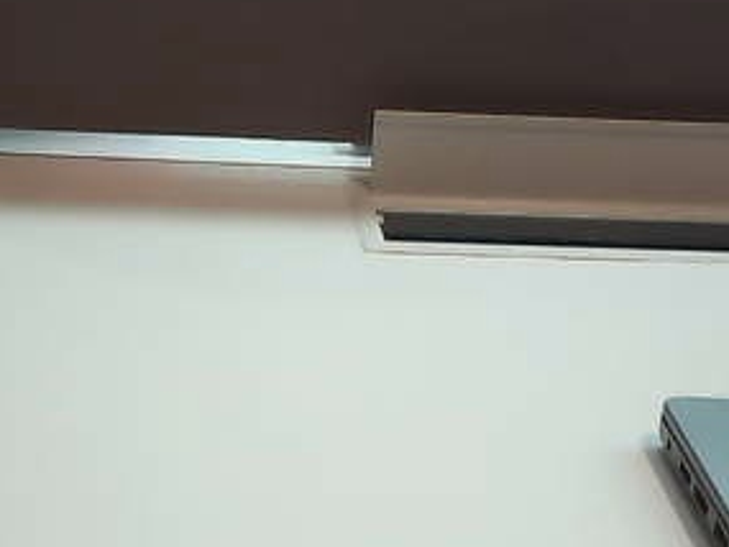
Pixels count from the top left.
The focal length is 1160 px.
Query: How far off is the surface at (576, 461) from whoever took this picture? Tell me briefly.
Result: The depth is 18.8 inches.
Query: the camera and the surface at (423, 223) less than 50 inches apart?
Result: Yep
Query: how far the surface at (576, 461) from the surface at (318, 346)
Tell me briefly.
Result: Around 5.5 inches.
